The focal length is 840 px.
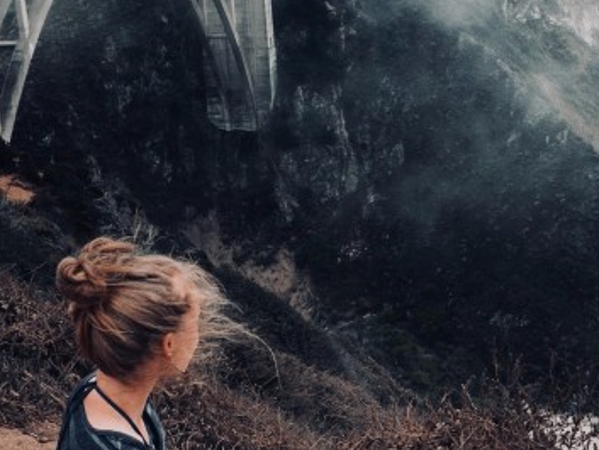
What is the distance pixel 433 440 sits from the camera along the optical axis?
581cm

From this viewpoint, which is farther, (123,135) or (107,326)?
(123,135)

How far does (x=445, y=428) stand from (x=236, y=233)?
101ft

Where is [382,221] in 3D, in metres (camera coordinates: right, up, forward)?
(3.56, 0.15, 35.39)

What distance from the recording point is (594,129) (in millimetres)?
34397

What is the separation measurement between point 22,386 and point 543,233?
88.2 ft

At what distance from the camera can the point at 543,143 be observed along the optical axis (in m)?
32.8

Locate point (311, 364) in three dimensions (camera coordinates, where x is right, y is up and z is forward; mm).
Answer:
(337, -3289, 20275)

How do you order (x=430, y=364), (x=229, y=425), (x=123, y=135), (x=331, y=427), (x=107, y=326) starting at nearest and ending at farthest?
(x=107, y=326) < (x=229, y=425) < (x=331, y=427) < (x=430, y=364) < (x=123, y=135)

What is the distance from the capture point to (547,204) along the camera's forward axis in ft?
103

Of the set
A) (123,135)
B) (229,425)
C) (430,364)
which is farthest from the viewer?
(123,135)

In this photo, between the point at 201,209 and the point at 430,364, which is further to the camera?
the point at 201,209

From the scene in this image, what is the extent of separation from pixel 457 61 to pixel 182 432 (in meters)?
31.5

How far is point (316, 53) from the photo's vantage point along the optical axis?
3825 centimetres

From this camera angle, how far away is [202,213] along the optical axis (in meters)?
36.2

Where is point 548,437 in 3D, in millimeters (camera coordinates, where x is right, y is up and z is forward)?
(1724, -1468, 5688)

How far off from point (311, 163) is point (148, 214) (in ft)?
24.8

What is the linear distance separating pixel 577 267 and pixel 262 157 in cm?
1491

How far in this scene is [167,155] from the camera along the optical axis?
36143 millimetres

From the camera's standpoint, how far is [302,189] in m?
37.3

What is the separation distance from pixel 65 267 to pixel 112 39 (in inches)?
1347

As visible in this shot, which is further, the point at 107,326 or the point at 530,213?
the point at 530,213

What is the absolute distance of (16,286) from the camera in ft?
34.0
